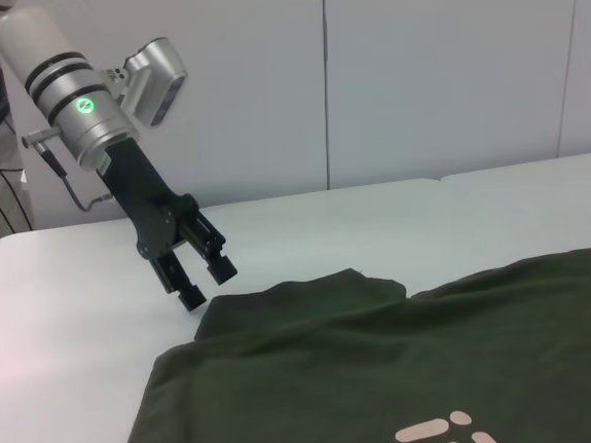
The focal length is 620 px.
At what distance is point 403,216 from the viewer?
0.784 m

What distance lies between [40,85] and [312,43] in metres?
0.419

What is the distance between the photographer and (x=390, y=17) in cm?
84.9

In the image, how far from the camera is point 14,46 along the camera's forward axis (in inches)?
19.59

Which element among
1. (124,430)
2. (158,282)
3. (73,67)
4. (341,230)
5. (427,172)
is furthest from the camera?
(427,172)

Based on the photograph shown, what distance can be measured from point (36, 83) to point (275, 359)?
288 mm

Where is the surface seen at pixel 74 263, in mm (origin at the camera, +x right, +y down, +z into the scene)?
(-243, 47, 697)

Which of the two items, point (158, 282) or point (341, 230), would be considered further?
point (341, 230)

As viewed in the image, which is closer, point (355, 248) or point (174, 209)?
point (174, 209)

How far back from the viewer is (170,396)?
17.90 inches

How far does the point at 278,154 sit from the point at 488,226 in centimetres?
30.7

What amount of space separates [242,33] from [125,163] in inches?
13.82

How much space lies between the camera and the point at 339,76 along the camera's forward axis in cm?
85.9

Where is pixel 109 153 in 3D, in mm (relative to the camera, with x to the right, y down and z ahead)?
(-152, -56, 518)

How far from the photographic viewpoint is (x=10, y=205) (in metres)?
1.798

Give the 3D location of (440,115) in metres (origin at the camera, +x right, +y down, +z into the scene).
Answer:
(0.215, -0.157, 0.923)

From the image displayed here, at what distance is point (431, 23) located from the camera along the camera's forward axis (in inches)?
34.16

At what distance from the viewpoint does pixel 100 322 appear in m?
0.573

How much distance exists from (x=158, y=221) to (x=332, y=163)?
418 millimetres

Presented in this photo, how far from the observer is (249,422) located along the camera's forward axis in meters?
0.423

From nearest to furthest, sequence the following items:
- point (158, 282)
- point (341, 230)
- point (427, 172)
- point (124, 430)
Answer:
point (124, 430), point (158, 282), point (341, 230), point (427, 172)

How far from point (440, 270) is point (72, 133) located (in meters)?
0.369
